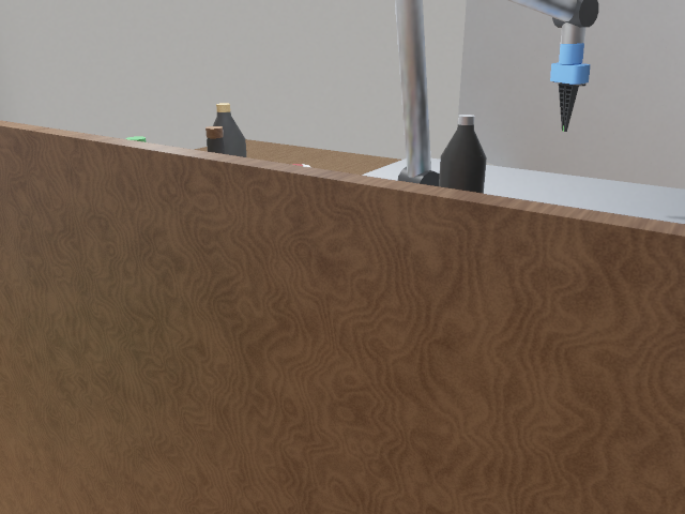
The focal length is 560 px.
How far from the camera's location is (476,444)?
1.174ft

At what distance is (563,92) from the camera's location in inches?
56.36

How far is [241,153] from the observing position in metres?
1.260

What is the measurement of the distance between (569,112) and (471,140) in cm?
53.0

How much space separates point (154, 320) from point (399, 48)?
2.700 feet

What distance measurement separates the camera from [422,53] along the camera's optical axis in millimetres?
1120

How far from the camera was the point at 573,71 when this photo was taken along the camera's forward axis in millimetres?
1354

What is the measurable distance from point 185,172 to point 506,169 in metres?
1.734

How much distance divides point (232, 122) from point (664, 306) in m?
1.105

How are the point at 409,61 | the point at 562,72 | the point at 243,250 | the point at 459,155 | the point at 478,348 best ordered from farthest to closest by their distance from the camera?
the point at 562,72
the point at 409,61
the point at 459,155
the point at 243,250
the point at 478,348

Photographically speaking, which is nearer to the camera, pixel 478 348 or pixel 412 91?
pixel 478 348

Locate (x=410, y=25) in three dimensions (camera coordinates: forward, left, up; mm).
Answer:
(1092, -133, 453)

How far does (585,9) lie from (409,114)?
0.528 m

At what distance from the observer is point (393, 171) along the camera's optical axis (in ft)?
6.481

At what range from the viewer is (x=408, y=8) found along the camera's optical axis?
3.537ft

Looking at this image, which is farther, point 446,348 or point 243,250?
point 243,250

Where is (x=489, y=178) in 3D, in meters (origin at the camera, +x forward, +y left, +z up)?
(1.882, -0.496, 0.265)

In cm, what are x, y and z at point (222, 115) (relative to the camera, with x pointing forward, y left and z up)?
(123.6, 26.7, 31.4)

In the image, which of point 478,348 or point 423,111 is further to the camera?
point 423,111

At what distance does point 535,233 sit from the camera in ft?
0.962

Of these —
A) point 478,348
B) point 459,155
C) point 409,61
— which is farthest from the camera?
point 409,61

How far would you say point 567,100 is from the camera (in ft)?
4.661

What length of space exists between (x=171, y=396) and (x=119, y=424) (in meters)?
0.130
